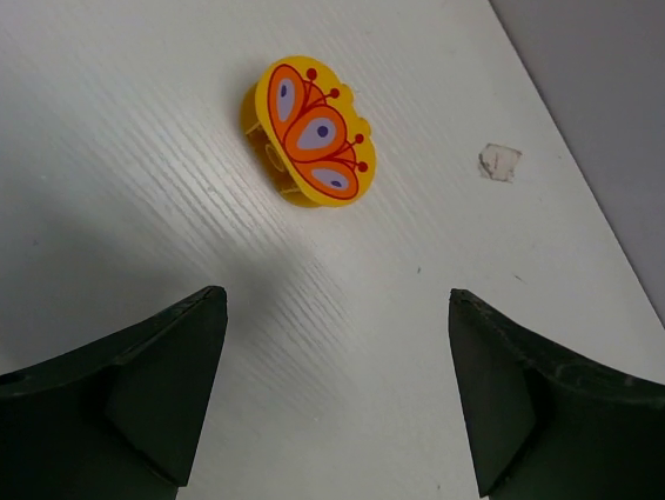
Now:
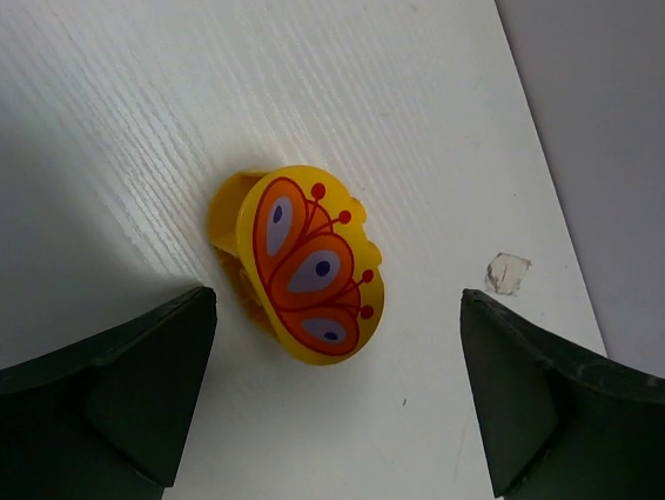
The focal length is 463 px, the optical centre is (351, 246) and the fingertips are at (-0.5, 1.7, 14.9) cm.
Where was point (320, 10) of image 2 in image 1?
out of view
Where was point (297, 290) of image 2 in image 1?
[305, 147]
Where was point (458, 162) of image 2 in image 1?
[437, 68]
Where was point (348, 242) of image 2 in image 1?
[340, 112]
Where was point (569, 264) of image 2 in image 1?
[561, 154]
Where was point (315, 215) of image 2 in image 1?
[311, 92]
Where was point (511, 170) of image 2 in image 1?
[488, 72]
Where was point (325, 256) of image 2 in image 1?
[323, 122]
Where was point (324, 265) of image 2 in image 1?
[323, 129]
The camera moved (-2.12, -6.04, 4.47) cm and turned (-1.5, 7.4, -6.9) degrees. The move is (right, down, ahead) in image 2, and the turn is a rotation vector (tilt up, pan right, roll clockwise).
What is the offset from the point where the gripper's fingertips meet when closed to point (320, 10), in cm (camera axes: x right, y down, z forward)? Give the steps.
In image 1: out of view, so can't triangulate
Depth by eye ≈ 15.9 cm
Right of the camera = (x − centre x) × depth ÷ focal length = (320 − 351) × 15.9 ÷ 463 = -1.1 cm
Down from the camera = (y − centre y) × depth ÷ focal length = (10 − 246) × 15.9 ÷ 463 = -8.1 cm
From the fingertips = (right, down, depth) − fingertips = (-1.1, -8.1, 15.9) − (-0.5, 1.7, 14.9) = (-0.6, -9.8, 1.0) cm
If I closed now, would that point be between the fingertips? no
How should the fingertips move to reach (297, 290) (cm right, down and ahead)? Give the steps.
In image 1: (305, 147)
Lens distortion: small
Without the rotation = (305, 147) rotated by (1.5, -7.4, 6.9) degrees = (257, 124)
Shift in y = 124 − 290 = -166 px
Pixels from centre = 124 − 246 = -122 px
Depth = (focal length × move down − pixels from centre × move ahead) ÷ shift = (463 × (-6.04) − (-122) × 4.47) ÷ (-166) = (-2796.52 − (-545.34)) ÷ (-166) = -2251.18 ÷ (-166) = 13.6 cm
Right of the camera = (x − centre x) × depth ÷ focal length = (297 − 351) × 13.6 ÷ 463 = -1.6 cm
Down from the camera = (y − centre y) × depth ÷ focal length = (290 − 246) × 13.6 ÷ 463 = 1.3 cm
From the fingertips = (right, down, depth) − fingertips = (-1.6, 1.3, 13.6) − (-0.5, 1.7, 14.9) = (-1.1, -0.4, -1.3) cm
If I closed now, would that point be between the fingertips? maybe
